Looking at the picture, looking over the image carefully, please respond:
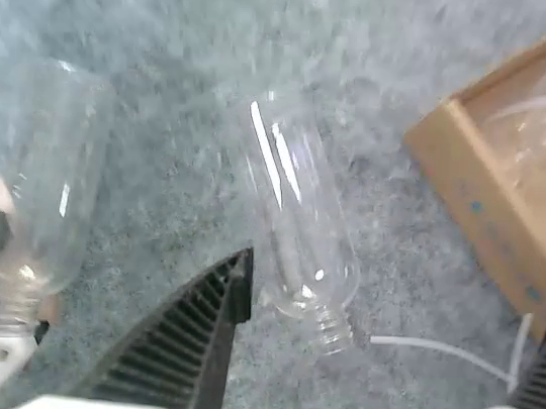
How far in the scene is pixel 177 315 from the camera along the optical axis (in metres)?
0.11

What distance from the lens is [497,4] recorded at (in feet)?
0.90

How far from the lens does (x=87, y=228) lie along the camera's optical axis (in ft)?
0.73

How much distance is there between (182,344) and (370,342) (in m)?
0.15

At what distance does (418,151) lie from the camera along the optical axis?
234 mm

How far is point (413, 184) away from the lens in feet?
0.79

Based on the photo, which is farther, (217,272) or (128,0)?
(128,0)

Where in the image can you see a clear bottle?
(299, 216)

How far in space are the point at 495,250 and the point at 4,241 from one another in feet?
0.74

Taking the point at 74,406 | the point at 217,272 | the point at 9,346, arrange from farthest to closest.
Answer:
1. the point at 9,346
2. the point at 217,272
3. the point at 74,406

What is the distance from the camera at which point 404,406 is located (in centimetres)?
21.7

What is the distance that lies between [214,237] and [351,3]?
0.525 feet

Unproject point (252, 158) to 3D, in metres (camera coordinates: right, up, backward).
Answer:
(-0.011, 0.024, -0.238)

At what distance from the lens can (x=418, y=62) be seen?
0.851 feet

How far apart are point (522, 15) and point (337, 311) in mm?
215

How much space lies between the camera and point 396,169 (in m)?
0.24

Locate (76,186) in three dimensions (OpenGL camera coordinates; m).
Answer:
(-0.094, 0.009, -0.226)

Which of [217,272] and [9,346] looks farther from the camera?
[9,346]
